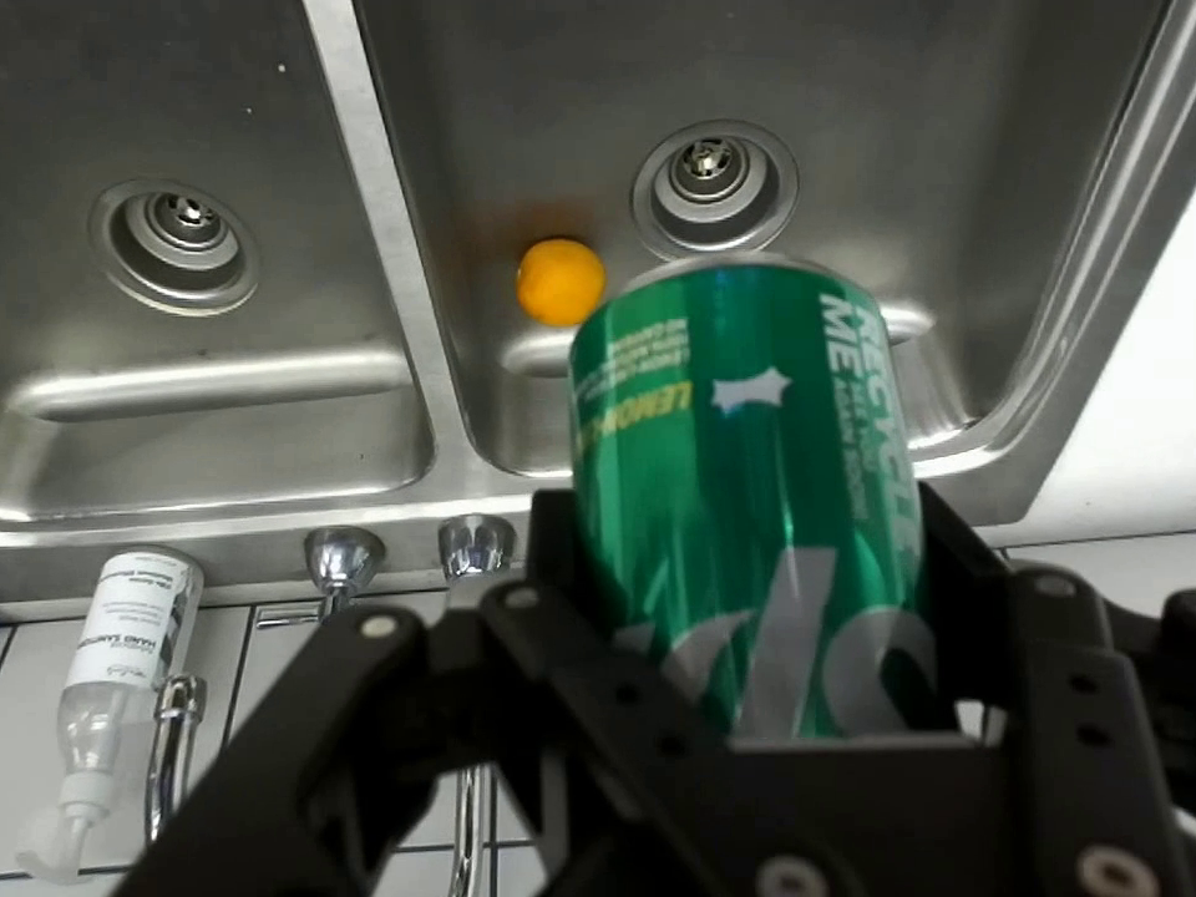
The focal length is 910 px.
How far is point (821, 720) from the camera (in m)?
0.119
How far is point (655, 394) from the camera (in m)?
0.140
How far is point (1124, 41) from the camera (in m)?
0.435
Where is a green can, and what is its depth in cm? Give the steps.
Position in the image: (740, 456)
Edges: (580, 519), (914, 481)
Span in the image = √((914 - 580)² + (519 - 481)²) = 336 px
True span ≈ 5.2 cm
Depth = focal length × true span / span in the image = 910 × 5.2 / 336 = 14.1 cm
